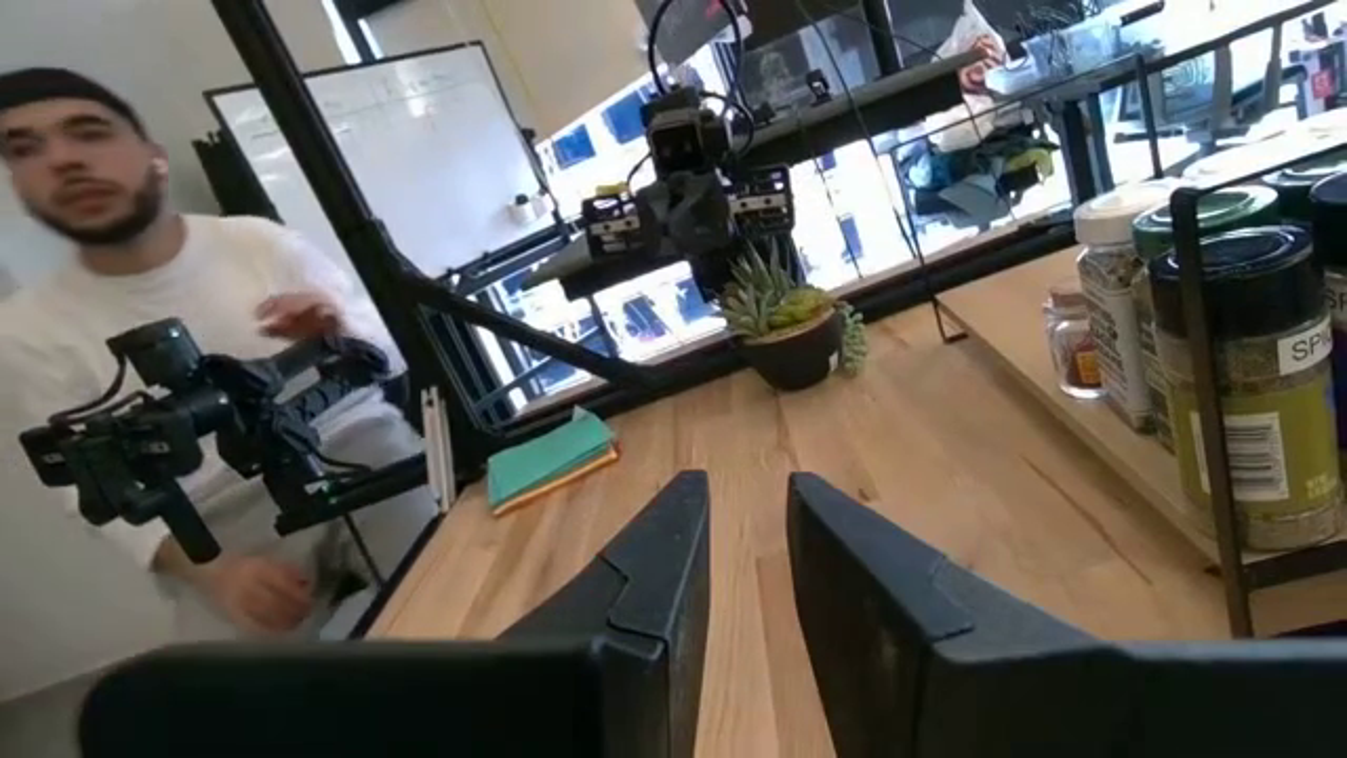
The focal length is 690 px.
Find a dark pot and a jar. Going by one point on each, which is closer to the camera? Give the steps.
Dark pot: at (788, 356), depth ~ 62.8 cm
Jar: at (1063, 308), depth ~ 36.2 cm
Comparison: 36.2 < 62.8
Answer: jar
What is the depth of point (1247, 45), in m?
2.665
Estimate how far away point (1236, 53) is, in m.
2.654
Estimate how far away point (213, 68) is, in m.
2.891
